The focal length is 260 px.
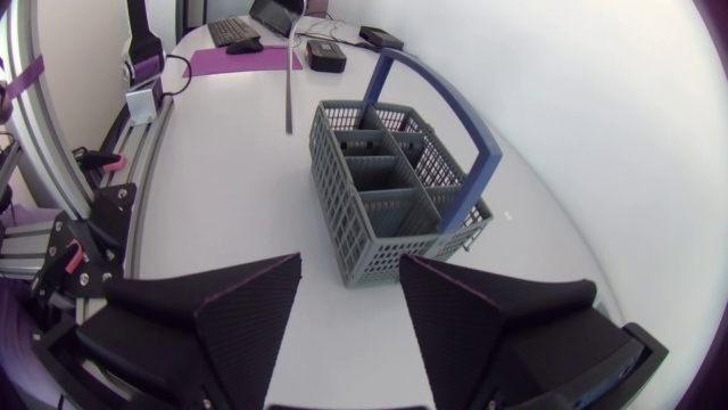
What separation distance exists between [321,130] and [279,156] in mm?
131

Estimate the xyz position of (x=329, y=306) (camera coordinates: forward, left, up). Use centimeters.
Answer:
(26.8, 2.7, -12.8)

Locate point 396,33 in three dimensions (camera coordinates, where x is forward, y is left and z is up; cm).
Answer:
(111.3, -21.5, 79.5)

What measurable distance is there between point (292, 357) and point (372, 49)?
3.564ft

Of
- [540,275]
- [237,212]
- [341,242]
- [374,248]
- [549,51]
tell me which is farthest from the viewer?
[549,51]

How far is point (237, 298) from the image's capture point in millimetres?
59

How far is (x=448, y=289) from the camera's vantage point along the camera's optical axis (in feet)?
0.228

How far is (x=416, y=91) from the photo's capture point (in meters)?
0.748

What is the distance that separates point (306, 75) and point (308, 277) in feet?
1.830

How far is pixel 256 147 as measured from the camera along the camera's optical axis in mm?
414

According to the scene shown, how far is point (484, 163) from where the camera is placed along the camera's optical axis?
0.170 meters

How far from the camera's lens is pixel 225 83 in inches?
21.50

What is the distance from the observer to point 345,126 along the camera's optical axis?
0.366 metres

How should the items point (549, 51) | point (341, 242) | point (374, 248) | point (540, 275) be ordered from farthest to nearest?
point (549, 51) → point (540, 275) → point (341, 242) → point (374, 248)

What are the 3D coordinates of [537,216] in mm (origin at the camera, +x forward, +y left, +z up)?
(474, -413, -56)

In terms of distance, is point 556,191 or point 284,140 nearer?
point 284,140

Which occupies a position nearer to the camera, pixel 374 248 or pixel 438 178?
pixel 374 248

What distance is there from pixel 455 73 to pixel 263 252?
2.936ft

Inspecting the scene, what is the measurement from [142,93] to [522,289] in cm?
52.4

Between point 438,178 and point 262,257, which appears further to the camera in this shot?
point 438,178

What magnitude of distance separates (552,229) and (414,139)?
416 millimetres

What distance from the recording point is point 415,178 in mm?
267

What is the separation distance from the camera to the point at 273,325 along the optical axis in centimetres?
8.3
